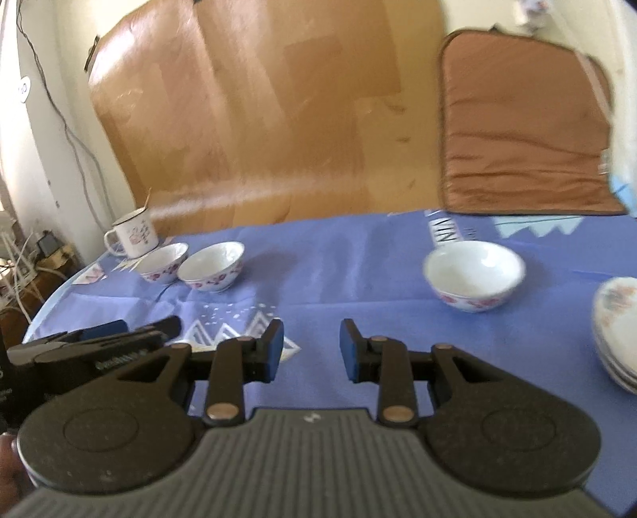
Between the blue printed cloth seen at column 358, row 255 and pixel column 219, row 496, the more distant from the lens is the blue printed cloth seen at column 358, row 255.
From the viewpoint of this photo, the enamel mug seen at column 131, row 237 is 0.54 meters away.
As the crow flies, the brown cushion seen at column 526, row 124 to the blue printed cloth seen at column 358, row 255 is 0.37 meters.
Measured in 3D, the distance from the enamel mug seen at column 131, row 237 to pixel column 434, row 16 is 0.70 meters.
The depth of the brown cushion seen at column 526, row 124 is 0.36 meters.
The distance of pixel column 219, row 496 from pixel column 408, row 361 is about 0.06 meters.
